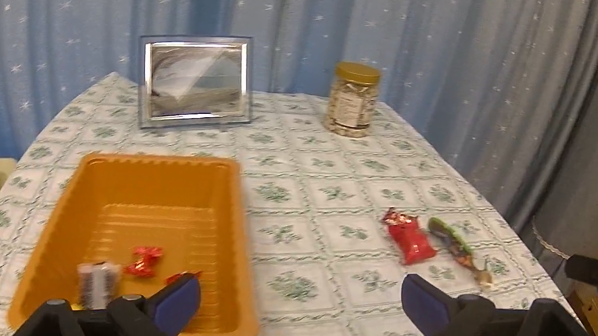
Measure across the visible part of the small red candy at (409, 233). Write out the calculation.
Real span ≈ 4.0 cm
Edges: (394, 241), (420, 228)
Apparent span = sqrt((420 - 394)^2 + (241 - 228)^2) = 29 px
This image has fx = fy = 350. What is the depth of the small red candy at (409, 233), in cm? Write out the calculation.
Distance from the camera = focal length * real span / apparent span = 350 * 4.0 / 29 = 48.3 cm
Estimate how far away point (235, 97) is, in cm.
64.9
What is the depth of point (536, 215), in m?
1.299
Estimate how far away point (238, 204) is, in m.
0.381
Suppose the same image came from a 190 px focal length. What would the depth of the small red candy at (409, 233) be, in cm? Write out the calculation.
Distance from the camera = focal length * real span / apparent span = 190 * 4.0 / 29 = 26.2 cm
